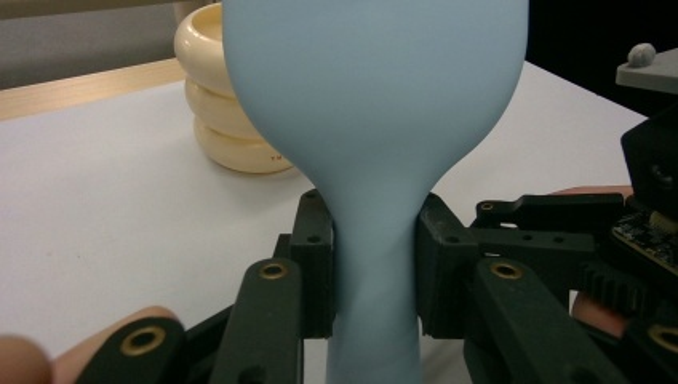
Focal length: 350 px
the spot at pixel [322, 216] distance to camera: 89 mm
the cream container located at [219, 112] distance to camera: 226 mm
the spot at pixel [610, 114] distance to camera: 409 mm
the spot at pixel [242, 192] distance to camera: 257 mm
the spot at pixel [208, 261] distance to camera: 213 mm
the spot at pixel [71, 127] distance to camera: 292 mm
